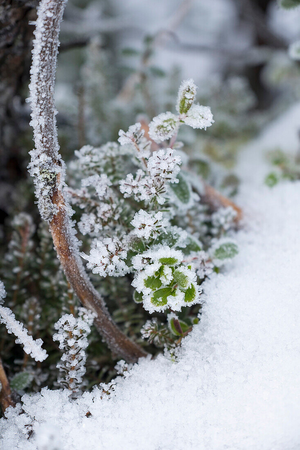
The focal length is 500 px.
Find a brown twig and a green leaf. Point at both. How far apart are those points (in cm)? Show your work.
Brown twig: pixel (219, 201), depth ≈ 31.3 cm
Green leaf: pixel (181, 190), depth ≈ 27.3 cm
Difference across the image ≈ 2.6 cm
Depth difference = 31.3 − 27.3 = 4.0 cm
Total distance = √(difference across the image² + depth difference²) = √(2.6² + 4.0²) = 4.8 cm
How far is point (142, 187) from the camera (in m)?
0.239
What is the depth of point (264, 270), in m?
0.257
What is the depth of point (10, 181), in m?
0.367
